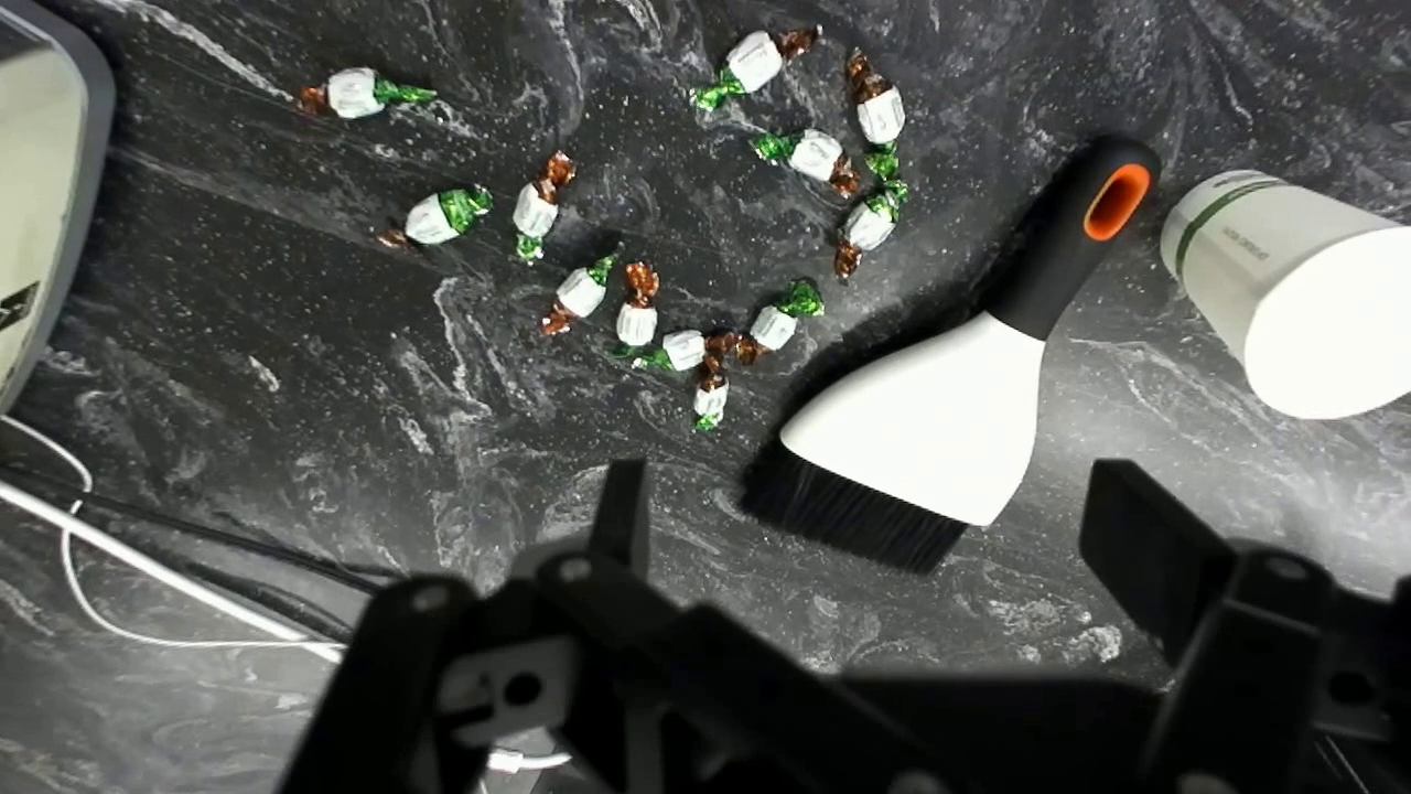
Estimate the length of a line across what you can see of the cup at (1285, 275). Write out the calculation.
True size ≈ 10.5 cm
Edges: (1285, 182), (1285, 412)
Size in pixels = 412 - 182 = 230 px
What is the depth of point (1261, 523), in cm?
53.6
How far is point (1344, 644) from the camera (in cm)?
11.1
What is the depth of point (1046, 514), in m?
0.529
